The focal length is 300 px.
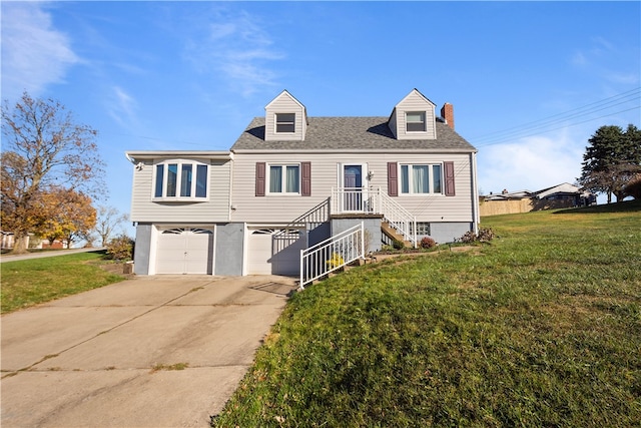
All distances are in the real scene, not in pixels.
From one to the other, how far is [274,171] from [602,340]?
12.1 m

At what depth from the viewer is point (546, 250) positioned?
303 inches

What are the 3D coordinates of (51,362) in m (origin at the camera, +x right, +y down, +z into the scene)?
(-4.26, 2.35, 4.73)

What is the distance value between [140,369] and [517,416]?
4679mm

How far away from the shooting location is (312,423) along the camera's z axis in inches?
115

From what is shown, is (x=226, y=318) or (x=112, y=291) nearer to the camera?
(x=226, y=318)

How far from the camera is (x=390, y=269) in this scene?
25.0 feet

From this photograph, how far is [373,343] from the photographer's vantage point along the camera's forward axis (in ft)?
13.1

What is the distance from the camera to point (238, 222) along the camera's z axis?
13.3 metres

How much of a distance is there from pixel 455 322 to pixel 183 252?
1227 cm

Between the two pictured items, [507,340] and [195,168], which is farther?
[195,168]

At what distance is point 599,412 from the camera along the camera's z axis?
2.44m

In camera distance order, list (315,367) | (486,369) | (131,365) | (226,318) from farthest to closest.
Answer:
(226,318) > (131,365) > (315,367) > (486,369)

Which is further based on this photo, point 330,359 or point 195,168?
point 195,168

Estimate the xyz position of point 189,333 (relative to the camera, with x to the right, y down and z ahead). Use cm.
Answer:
(-253, 231, 579)

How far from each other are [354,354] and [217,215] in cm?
1072

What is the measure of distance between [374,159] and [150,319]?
10463 mm

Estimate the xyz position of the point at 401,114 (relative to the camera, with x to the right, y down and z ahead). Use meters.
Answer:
(3.90, -4.80, 14.48)

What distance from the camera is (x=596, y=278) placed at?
5055mm

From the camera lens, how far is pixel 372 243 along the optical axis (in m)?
10.9

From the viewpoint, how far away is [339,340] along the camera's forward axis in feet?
14.3

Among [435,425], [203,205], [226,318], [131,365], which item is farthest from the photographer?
[203,205]

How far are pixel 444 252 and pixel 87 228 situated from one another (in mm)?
23295
